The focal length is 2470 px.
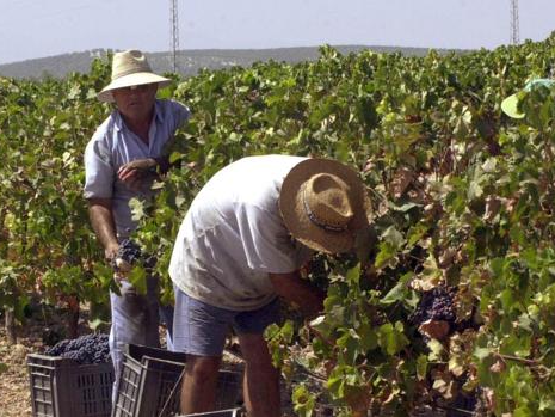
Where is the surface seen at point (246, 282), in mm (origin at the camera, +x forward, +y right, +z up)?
(8492, -107, -255)

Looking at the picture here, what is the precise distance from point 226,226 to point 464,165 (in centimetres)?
88

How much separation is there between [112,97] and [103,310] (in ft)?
5.43

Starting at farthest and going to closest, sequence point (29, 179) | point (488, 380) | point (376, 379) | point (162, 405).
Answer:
1. point (29, 179)
2. point (162, 405)
3. point (376, 379)
4. point (488, 380)

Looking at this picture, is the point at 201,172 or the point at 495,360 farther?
the point at 201,172

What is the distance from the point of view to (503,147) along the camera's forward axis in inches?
293

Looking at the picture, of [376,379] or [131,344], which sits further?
[131,344]

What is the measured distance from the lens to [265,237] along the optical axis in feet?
25.9

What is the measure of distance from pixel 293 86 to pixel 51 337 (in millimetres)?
4933

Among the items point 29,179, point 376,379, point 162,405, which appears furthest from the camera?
point 29,179

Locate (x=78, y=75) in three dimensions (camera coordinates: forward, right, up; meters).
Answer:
(13.82, -1.12, 0.74)

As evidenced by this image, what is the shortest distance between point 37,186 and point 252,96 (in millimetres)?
1602

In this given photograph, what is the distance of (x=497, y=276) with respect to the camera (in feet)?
19.8

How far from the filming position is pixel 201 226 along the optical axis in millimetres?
8451

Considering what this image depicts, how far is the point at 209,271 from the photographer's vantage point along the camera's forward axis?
8570 mm

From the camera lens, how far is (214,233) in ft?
27.5

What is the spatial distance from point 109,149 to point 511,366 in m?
4.63

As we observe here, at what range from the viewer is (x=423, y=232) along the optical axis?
748cm

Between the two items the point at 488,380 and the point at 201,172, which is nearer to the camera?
the point at 488,380

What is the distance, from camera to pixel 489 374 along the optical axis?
20.1 feet

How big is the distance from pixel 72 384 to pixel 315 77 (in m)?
7.19

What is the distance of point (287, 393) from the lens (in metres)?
12.6

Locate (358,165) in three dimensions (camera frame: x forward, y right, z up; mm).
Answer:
(8552, 282, 149)
